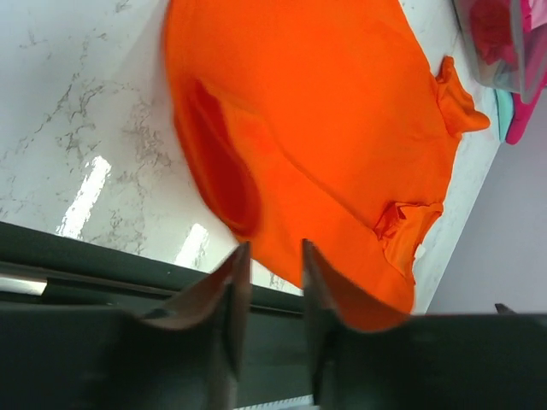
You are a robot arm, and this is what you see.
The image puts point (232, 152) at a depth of 0.256 m.
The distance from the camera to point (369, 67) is 0.366 m.
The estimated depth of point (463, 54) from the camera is 0.527 m.
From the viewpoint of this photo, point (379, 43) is 0.363 m away.
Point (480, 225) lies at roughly 0.830 m from the camera.
